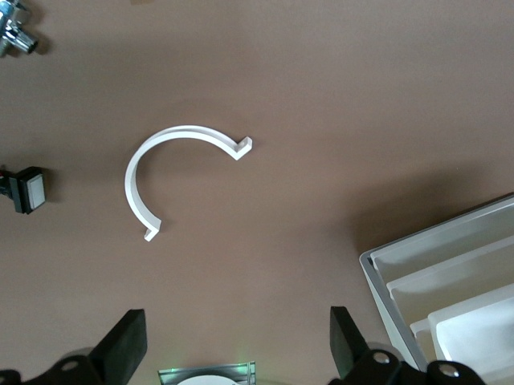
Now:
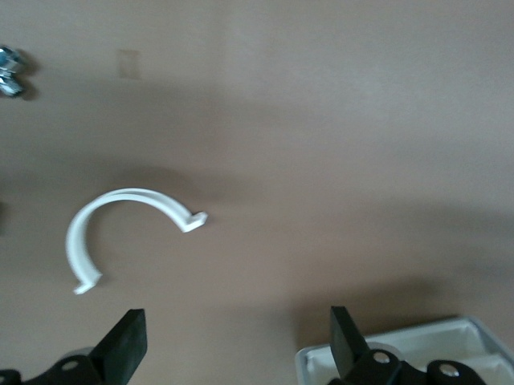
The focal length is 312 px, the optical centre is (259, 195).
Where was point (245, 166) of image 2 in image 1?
[283, 78]
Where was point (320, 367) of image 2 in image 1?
[385, 264]
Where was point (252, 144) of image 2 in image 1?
[287, 52]
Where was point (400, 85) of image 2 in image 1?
out of view
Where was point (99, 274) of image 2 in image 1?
[159, 220]
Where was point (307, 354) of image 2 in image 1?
[370, 255]
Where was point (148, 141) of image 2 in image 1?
[179, 72]
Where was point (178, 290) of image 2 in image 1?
[237, 220]
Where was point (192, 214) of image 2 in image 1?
[237, 142]
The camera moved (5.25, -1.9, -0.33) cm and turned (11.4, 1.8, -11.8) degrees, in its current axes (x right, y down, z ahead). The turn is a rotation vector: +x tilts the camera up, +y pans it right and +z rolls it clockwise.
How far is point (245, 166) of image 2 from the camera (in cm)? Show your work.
Match in image 1: (283, 78)
Lens distortion: small
With the camera's turn undone = (283, 78) rotated by (-11.4, -1.8, 11.8) degrees = (288, 150)
Shift in x = 288 - 245 = 43 px
Pixels from centre = 288 - 259 = 29 px
Depth = (focal length · move right - pixels from centre · move ahead) / shift = (312 · 5.25 - 29 · (-0.33)) / 43 = (1638 - (-9.57)) / 43 = 1647.57 / 43 = 38.3 cm
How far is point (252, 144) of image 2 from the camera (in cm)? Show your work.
Match in image 1: (287, 52)
Lens distortion: small
With the camera's turn undone = (287, 52) rotated by (-11.4, -1.8, 11.8) degrees = (296, 129)
Shift in x = 296 - 252 = 44 px
Pixels from centre = 296 - 259 = 37 px
Depth = (focal length · move right - pixels from centre · move ahead) / shift = (312 · 5.25 - 37 · (-0.33)) / 44 = (1638 - (-12.21)) / 44 = 1650.21 / 44 = 37.5 cm
